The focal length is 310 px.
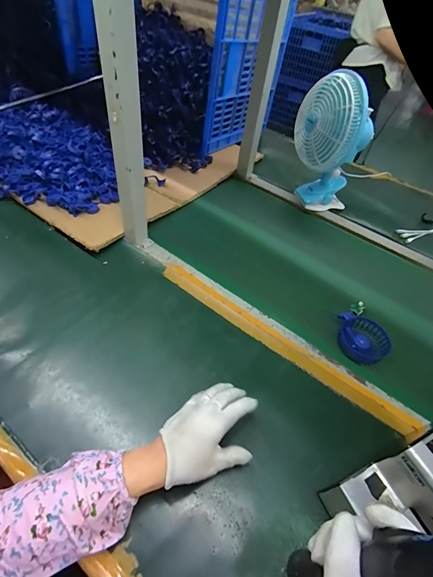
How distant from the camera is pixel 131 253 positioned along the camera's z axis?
0.653m

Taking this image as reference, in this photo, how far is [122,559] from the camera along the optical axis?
34.7cm

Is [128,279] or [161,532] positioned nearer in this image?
[161,532]

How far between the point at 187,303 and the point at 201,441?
268 mm

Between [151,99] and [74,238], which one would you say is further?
[151,99]

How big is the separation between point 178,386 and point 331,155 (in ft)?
1.919

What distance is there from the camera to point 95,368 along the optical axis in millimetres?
487

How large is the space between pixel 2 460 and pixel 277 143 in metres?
1.100

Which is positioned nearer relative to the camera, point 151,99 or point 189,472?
point 189,472

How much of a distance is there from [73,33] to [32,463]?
122.5 cm

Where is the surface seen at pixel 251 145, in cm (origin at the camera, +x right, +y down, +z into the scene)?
(9.6, -38.7, 82.8)

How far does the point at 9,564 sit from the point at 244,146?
35.44 inches

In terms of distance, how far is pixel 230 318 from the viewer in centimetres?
57.1

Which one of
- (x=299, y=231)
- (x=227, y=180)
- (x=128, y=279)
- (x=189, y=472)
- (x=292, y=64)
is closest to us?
(x=189, y=472)

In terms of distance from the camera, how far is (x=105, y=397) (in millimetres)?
462

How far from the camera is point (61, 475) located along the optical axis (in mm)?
346

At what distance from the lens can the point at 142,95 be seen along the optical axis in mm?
930

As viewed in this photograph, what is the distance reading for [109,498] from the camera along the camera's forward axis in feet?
1.075

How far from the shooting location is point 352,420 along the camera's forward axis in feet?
1.507

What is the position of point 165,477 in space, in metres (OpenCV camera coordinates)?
(-0.058, 0.214, 0.346)

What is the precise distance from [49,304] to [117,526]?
0.364 meters

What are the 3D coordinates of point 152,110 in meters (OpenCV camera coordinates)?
(-0.195, -0.539, 0.926)

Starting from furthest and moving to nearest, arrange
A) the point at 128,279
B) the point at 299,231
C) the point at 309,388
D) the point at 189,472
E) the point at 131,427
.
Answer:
the point at 299,231 > the point at 128,279 > the point at 309,388 > the point at 131,427 > the point at 189,472
